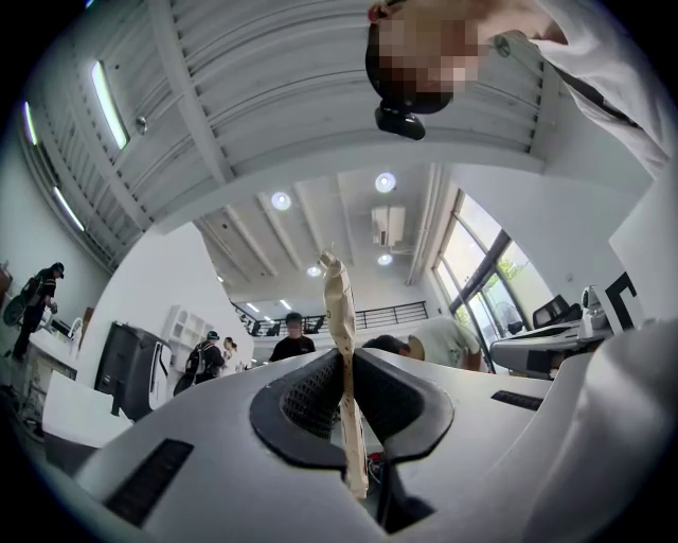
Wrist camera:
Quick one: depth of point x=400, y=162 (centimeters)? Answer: About 118.4 centimeters
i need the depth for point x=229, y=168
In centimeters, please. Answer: About 126.7 centimeters
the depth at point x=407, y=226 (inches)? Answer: About 215.1 inches
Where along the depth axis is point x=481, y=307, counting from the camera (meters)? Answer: About 3.224 meters
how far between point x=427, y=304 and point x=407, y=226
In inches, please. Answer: About 124.9 inches
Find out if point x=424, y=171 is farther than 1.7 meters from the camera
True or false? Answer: True
